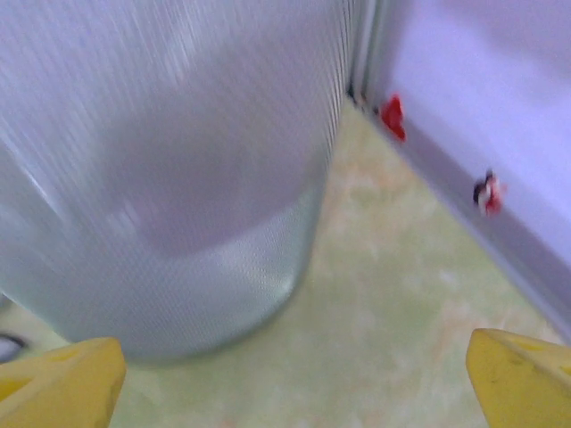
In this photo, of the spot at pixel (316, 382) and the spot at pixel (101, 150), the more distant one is the spot at pixel (316, 382).
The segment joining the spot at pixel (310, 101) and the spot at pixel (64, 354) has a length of 102 mm.
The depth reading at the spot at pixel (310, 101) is 121 mm.
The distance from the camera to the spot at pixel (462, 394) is 208 mm.
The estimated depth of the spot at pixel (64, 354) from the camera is 80 mm.
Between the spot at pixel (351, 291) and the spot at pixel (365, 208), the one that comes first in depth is the spot at pixel (351, 291).
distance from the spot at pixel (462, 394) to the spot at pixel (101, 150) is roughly 231 mm
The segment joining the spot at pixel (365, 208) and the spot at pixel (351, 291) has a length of 89 mm.
